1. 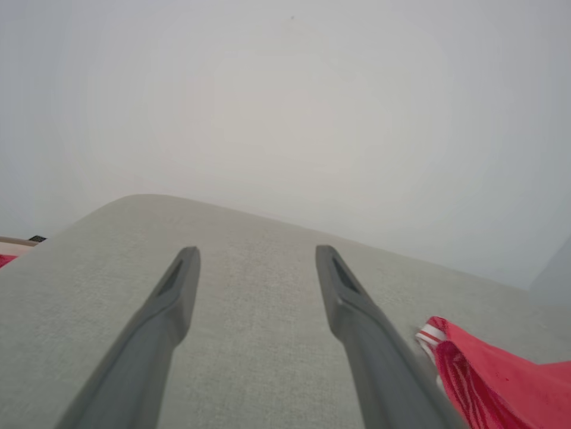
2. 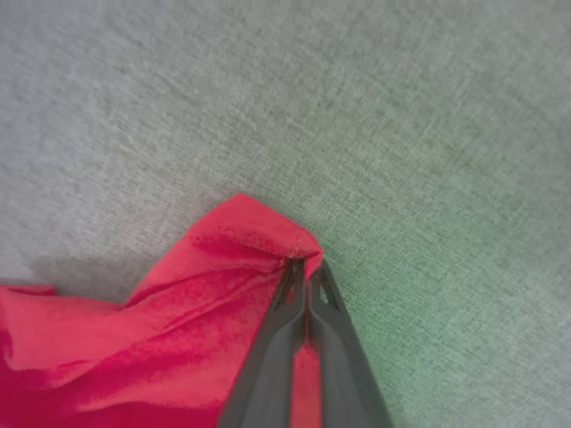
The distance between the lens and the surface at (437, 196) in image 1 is 25 in.
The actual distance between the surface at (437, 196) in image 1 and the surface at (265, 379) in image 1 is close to 22 in.
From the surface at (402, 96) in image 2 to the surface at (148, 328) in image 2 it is 4 in.
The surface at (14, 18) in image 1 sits 19 in from the camera.
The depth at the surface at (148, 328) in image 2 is 4 in.
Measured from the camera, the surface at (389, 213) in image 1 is 26 in away.
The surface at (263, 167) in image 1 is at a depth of 25 in.
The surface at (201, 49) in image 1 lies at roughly 21 in from the camera.
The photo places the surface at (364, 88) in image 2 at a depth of 3 in.
